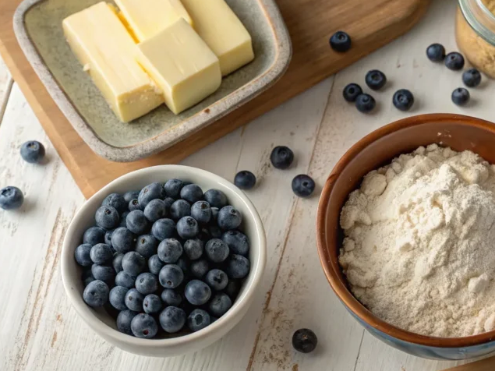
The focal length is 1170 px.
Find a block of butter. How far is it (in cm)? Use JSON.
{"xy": [111, 60], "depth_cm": 75.1}
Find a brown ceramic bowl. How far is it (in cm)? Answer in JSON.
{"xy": [457, 140], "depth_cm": 72.0}
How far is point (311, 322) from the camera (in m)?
0.729
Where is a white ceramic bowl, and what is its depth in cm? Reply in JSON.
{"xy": [185, 340], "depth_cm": 65.5}
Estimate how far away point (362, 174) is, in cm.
71.4
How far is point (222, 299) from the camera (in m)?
0.670
